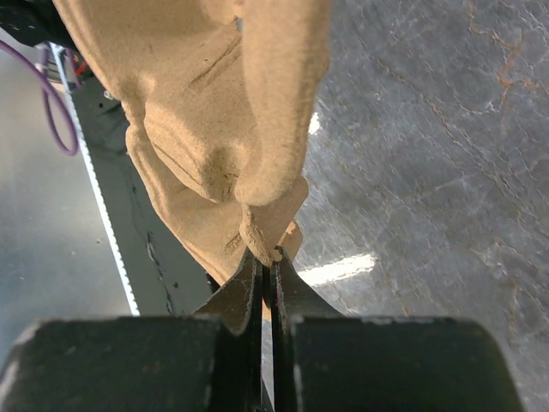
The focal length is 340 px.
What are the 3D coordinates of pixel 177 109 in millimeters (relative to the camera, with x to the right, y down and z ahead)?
(-30, -31, 105)

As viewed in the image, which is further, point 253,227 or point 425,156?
point 425,156

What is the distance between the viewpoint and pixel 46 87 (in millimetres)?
445

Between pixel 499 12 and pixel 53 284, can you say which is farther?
pixel 53 284

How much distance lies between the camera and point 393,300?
305 mm

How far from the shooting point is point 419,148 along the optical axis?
0.940ft

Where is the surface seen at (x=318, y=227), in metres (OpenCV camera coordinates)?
(0.044, 0.020, 0.326)

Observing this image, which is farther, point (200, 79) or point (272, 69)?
point (200, 79)

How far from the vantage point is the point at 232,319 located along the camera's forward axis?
0.073m

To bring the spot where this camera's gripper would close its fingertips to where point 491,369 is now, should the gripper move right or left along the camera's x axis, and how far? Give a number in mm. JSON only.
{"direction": "right", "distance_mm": 22}

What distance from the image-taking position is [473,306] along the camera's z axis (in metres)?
0.281

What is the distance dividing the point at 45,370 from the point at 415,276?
0.307 m

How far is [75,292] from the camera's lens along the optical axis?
46.3 cm

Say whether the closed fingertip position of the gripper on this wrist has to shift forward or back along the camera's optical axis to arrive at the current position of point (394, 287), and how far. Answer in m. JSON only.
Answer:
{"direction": "forward", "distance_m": 0.155}

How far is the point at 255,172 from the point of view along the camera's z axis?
0.086 metres

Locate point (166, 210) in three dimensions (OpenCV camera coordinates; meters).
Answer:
(-0.061, 0.002, 0.194)

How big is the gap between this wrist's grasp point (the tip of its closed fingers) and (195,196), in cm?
6.7

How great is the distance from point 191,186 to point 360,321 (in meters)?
0.097

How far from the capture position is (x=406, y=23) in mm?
282

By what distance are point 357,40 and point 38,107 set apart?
43.5 cm

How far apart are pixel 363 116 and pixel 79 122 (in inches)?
14.14

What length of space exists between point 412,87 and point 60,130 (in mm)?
439

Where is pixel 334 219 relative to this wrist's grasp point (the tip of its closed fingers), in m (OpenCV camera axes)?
(0.061, -0.009, 0.170)

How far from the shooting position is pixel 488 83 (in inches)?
10.37

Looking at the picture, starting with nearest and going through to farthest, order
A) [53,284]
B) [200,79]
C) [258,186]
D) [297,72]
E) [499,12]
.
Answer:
[297,72] < [258,186] < [200,79] < [499,12] < [53,284]

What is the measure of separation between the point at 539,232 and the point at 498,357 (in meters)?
0.293

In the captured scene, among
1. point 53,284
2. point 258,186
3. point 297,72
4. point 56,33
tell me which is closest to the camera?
point 297,72
